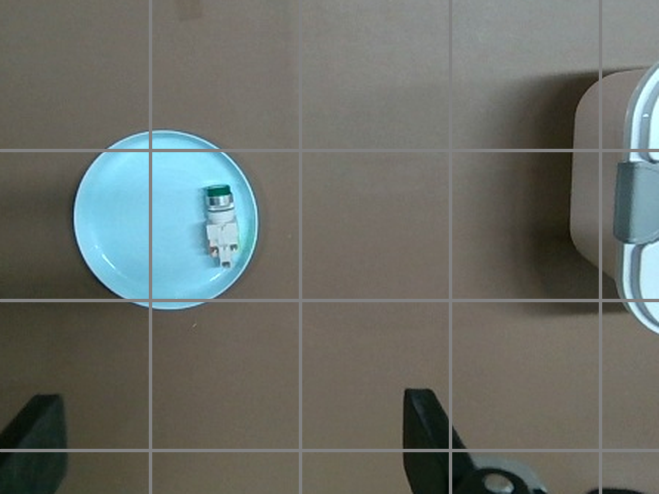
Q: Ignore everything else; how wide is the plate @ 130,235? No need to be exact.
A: Around 19 cm
